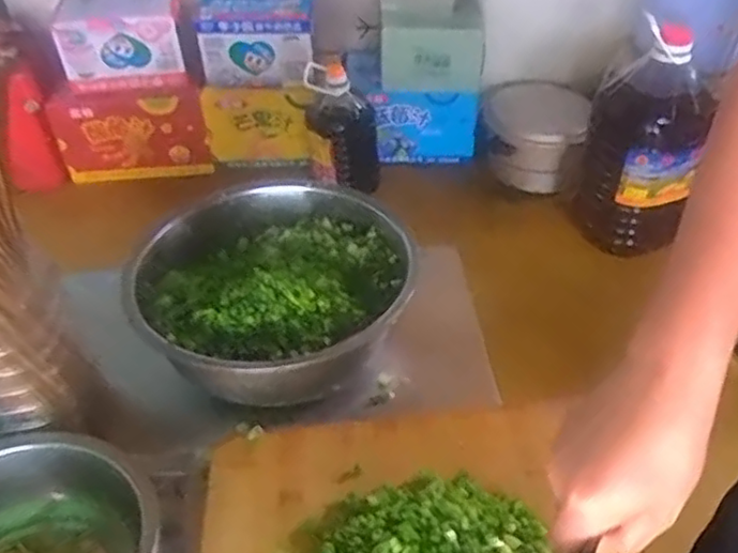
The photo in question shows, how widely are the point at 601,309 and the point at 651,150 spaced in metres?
0.405

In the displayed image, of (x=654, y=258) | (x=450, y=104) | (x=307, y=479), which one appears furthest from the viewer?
(x=450, y=104)

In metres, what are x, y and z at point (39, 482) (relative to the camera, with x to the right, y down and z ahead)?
(-0.236, 0.149, 0.531)

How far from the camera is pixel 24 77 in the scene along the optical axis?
165.1cm

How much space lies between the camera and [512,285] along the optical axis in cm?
163.8

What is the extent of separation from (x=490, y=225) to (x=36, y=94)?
3.665ft

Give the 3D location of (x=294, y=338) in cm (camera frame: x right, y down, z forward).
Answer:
(-5.6, 4.8, 54.4)

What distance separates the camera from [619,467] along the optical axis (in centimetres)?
33.4

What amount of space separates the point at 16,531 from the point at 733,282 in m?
0.506

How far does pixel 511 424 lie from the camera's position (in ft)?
1.747

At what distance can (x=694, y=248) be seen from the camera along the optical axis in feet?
1.146

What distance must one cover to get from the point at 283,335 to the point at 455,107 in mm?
1385

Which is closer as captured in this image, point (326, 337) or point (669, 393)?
point (669, 393)

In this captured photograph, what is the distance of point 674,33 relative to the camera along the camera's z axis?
133.0cm

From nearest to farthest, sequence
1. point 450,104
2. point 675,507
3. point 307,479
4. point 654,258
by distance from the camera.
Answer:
1. point 675,507
2. point 307,479
3. point 654,258
4. point 450,104

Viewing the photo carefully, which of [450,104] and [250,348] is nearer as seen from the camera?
[250,348]

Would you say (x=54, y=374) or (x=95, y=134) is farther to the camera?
(x=95, y=134)

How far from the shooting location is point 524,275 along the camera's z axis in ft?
5.373

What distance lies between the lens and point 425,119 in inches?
70.98

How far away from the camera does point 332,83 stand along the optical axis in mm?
1614

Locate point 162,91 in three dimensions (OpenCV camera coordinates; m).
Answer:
(-0.490, -0.448, 1.696)

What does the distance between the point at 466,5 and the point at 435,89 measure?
243 millimetres

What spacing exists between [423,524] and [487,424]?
116mm
